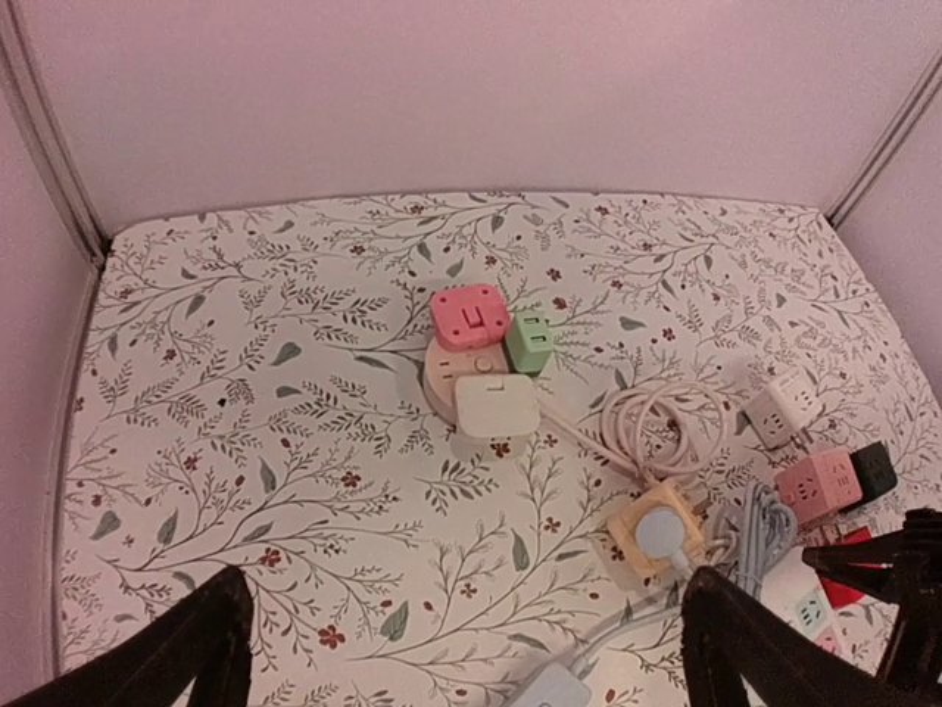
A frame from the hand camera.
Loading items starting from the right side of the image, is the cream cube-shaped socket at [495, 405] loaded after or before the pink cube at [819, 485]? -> after
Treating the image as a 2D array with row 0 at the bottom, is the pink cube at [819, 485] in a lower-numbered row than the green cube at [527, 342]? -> yes
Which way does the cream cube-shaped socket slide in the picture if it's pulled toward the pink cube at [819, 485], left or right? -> right
